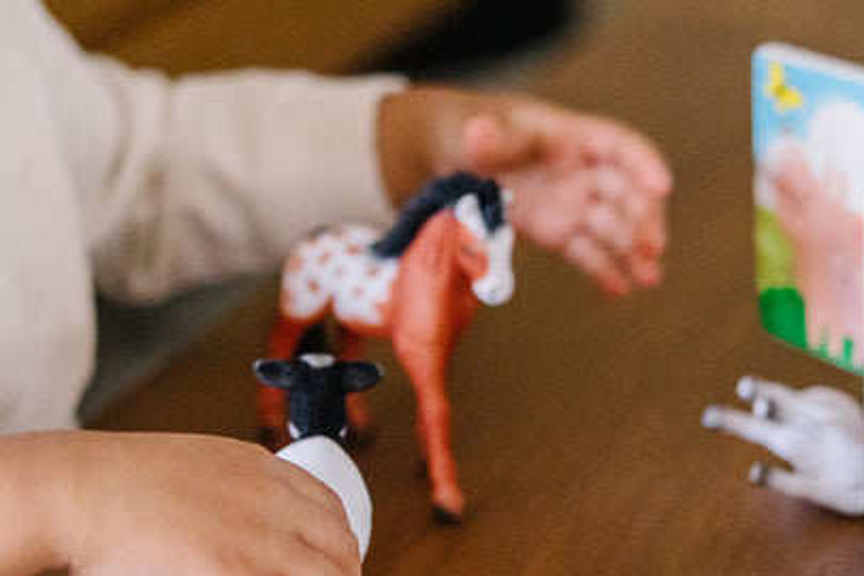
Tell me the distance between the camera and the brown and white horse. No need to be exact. About 78 cm
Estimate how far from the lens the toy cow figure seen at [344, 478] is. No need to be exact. About 70 cm
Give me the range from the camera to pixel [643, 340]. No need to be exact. About 88 cm
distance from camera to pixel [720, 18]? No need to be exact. About 112 cm
